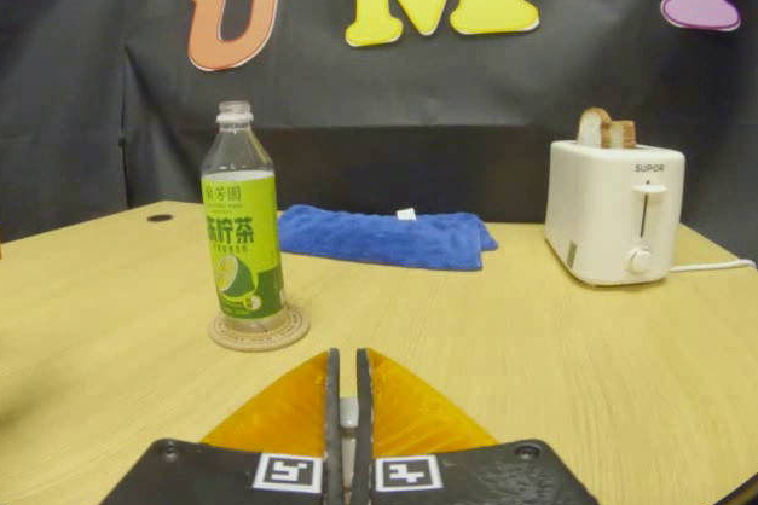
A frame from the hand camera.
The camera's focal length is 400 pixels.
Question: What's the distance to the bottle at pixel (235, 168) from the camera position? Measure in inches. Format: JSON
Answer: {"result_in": 11.4}

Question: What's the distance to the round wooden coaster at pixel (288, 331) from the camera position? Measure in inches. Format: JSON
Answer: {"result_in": 12.6}

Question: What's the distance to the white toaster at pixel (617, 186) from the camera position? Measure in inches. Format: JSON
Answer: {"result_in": 13.4}

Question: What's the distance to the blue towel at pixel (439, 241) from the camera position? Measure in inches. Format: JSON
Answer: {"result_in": 21.6}

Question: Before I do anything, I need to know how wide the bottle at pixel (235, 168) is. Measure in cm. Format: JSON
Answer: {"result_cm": 5.6}

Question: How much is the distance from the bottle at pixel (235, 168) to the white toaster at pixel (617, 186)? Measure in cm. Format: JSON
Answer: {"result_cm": 36.4}

